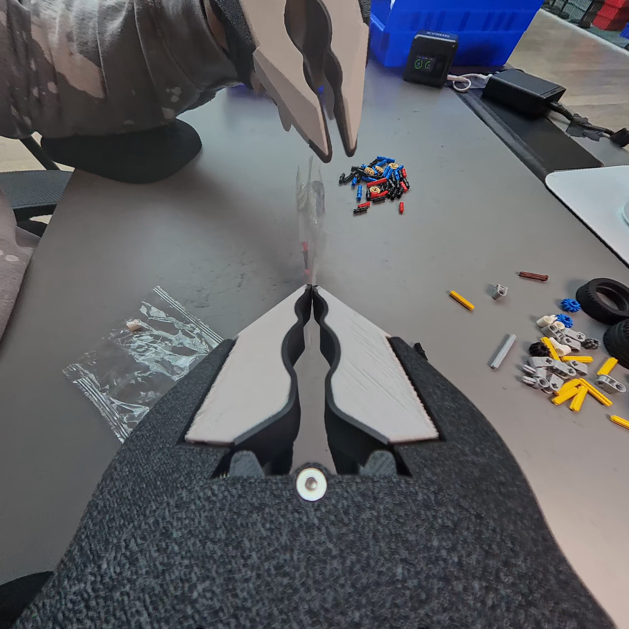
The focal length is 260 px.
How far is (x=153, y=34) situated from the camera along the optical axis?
22.6cm

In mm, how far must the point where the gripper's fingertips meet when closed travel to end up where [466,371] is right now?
145

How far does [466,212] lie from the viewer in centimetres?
30.6

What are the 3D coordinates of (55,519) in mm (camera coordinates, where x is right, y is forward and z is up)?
(-150, 153, -118)

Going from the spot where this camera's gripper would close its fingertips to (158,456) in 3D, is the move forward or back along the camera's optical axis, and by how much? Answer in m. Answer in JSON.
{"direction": "back", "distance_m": 0.093}

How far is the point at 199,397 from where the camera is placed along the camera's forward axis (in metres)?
0.074

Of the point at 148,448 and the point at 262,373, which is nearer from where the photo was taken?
the point at 148,448

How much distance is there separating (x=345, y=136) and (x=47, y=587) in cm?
19.1

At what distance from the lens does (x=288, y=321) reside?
10.4cm

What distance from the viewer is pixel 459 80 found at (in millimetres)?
476

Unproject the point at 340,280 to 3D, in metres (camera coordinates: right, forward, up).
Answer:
(0.025, 0.250, 0.032)

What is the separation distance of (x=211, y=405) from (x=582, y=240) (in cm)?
40.2

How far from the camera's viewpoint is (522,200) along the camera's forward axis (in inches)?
12.65

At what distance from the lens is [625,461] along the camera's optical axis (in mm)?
179

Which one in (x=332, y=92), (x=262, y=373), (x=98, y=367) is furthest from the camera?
(x=98, y=367)

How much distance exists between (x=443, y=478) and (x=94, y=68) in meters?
0.409

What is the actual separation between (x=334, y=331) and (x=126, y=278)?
231 millimetres

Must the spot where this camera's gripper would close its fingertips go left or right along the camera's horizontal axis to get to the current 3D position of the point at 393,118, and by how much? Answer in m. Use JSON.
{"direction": "right", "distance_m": 0.125}

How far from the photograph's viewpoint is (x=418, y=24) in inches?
18.31

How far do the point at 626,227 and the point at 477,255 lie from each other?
18.8 centimetres

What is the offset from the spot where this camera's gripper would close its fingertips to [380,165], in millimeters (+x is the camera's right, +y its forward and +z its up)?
(87, 192, 180)

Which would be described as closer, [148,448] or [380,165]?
[148,448]

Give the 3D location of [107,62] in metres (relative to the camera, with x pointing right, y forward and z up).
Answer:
(-0.191, 0.244, 0.233)

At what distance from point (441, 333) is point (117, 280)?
0.954 ft

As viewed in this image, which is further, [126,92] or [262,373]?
[126,92]

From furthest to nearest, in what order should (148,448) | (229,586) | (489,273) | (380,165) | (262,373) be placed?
(380,165) > (489,273) > (262,373) > (148,448) > (229,586)

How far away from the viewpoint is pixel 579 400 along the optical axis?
0.639 feet
